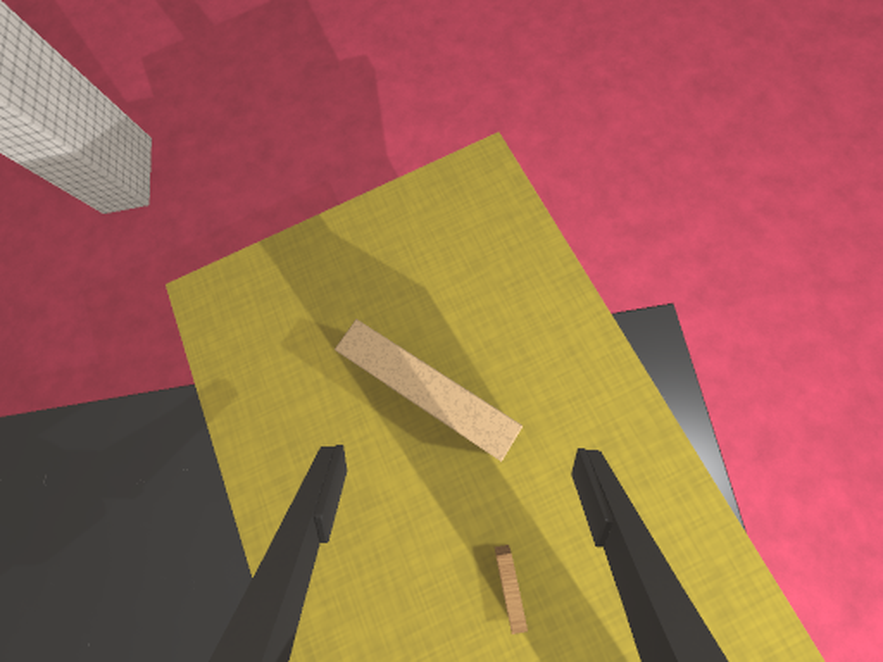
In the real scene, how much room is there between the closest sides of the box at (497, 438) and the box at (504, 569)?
6.8 centimetres
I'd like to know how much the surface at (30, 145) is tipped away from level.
90°
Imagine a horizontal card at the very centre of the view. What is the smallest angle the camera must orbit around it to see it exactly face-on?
15°
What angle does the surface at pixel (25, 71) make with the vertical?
0°
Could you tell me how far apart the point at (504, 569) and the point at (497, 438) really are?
10.8 centimetres
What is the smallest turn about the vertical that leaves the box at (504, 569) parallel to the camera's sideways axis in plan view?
79°
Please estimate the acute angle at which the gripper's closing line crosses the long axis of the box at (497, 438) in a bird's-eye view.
32°
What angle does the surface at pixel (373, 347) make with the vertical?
90°
